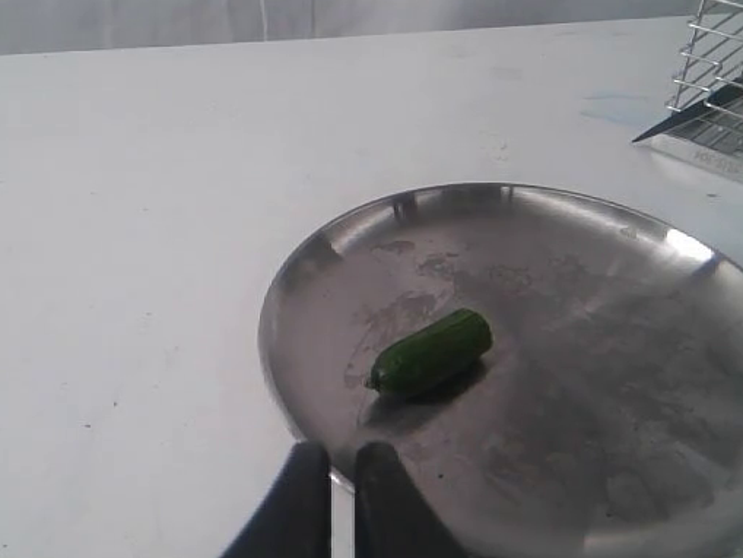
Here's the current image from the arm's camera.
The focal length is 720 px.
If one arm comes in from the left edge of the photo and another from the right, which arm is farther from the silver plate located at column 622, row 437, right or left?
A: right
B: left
B: left
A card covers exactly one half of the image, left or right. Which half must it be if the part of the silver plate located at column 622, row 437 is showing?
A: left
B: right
A: left
